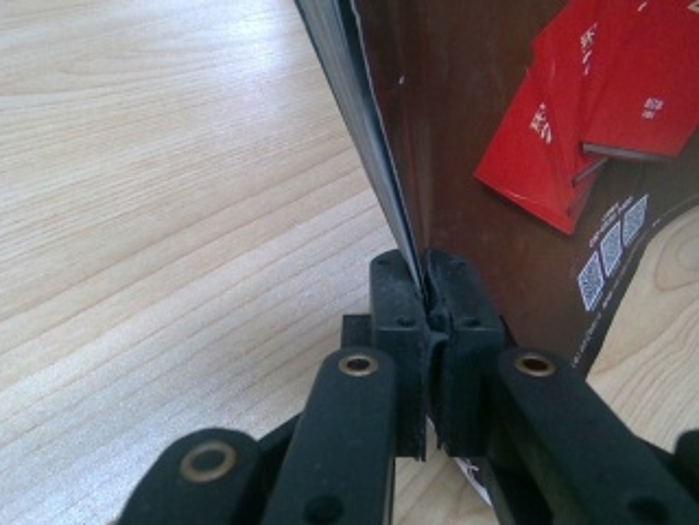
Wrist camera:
shallower of the point at [245, 57] and the point at [51, 114]: The point at [51, 114]
distance the point at [245, 57] to the point at [3, 331]: 158 millimeters
the point at [409, 394] z-depth: 77 millimeters
